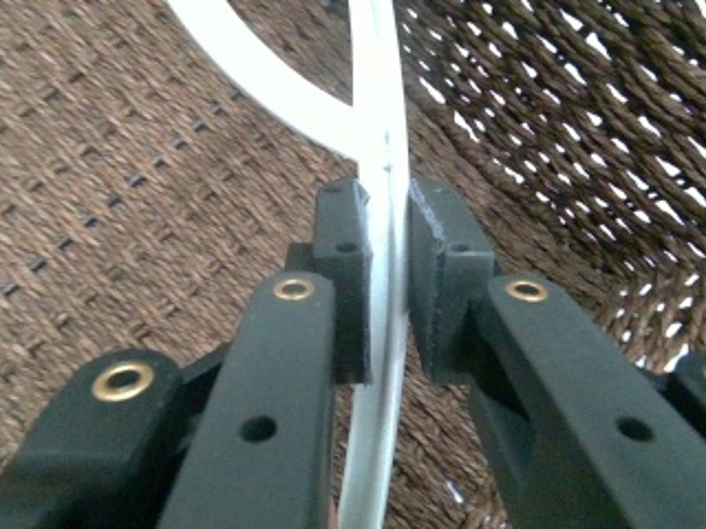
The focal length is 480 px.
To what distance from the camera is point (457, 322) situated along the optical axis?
0.284 ft

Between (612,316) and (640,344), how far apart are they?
0.103ft

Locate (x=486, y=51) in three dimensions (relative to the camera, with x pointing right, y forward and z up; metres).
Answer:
(0.049, 0.176, 0.079)

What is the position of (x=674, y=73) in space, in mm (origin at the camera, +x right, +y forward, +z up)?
(90, 132, 53)

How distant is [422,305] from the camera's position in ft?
0.311

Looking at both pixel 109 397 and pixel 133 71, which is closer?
pixel 109 397

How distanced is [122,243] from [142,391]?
5.76 inches

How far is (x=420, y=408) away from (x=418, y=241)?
11.3 centimetres

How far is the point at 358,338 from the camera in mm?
87

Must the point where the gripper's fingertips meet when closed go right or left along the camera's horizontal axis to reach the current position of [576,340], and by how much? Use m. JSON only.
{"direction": "right", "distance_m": 0.026}

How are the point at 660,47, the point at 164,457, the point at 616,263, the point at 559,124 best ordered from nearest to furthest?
the point at 164,457, the point at 660,47, the point at 559,124, the point at 616,263

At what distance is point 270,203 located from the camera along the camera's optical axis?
204mm

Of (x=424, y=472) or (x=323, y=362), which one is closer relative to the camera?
(x=323, y=362)

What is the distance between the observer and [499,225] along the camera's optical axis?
0.214 meters

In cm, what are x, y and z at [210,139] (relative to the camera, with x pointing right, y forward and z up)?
(-6.1, 20.5, 5.3)

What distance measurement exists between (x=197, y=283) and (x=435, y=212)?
12.4cm

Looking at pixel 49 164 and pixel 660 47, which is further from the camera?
pixel 49 164

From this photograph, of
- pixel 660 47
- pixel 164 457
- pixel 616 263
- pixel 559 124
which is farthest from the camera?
pixel 616 263

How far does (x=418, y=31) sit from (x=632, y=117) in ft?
0.298

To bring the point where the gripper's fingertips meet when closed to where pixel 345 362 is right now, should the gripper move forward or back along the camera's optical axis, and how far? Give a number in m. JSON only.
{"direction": "back", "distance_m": 0.020}

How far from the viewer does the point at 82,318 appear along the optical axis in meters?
0.183

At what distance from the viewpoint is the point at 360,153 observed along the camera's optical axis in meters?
0.109

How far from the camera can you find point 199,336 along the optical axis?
188 millimetres

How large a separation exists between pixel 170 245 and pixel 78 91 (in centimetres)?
7.7

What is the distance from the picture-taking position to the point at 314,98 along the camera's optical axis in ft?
0.342

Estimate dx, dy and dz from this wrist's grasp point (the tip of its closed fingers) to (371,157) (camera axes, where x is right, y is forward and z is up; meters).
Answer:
(-0.001, 0.001, 0.020)

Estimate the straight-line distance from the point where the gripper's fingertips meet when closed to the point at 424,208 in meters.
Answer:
0.014
